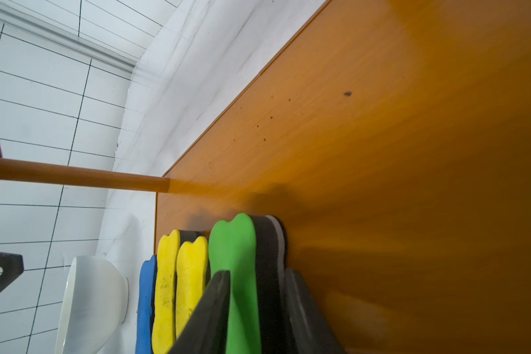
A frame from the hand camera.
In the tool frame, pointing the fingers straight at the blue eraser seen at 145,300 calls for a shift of 8.7 cm left and 8.2 cm down.
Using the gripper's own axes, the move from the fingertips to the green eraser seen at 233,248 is 1.2 cm left, 0.7 cm up and 1.0 cm forward.
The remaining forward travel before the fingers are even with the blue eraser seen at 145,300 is 4.4 cm.
